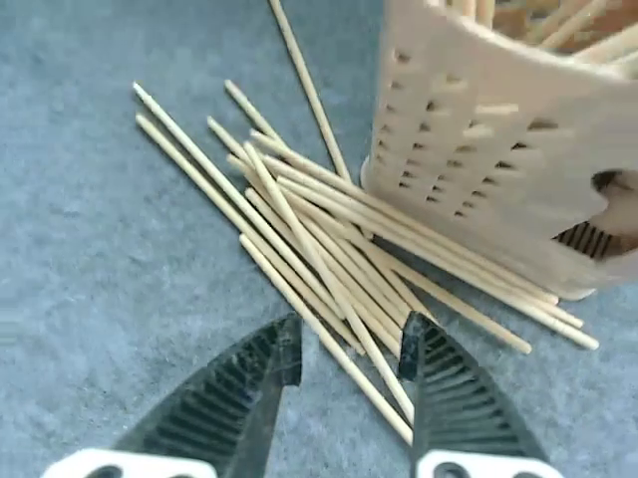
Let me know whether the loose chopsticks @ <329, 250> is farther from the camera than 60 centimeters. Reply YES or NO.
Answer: NO
